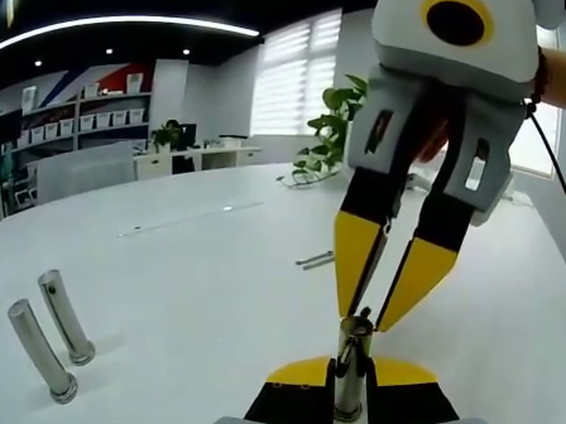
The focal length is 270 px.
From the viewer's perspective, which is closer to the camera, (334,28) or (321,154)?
(321,154)

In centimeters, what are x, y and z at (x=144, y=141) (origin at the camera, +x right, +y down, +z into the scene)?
(-274.9, -138.3, 459.4)

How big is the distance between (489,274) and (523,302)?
0.07 m

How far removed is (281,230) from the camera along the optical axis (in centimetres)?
39.1

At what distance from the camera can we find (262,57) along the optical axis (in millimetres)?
3986

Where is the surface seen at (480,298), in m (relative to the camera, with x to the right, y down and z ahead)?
(0.192, 0.084, 0.200)

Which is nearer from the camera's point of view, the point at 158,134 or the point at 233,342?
the point at 233,342

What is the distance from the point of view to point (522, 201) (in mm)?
850

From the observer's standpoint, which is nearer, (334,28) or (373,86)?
(373,86)

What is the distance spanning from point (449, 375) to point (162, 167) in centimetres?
299.4

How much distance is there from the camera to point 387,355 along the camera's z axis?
0.15 metres

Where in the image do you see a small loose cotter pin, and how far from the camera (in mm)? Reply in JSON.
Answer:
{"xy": [315, 260], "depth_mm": 295}

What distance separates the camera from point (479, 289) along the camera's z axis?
21.6 centimetres

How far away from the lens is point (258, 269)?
10.79 inches

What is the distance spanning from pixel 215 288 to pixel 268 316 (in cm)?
6.6

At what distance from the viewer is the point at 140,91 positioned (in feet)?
14.12

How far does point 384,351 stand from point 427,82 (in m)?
0.17

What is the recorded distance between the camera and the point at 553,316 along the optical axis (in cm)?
14.6
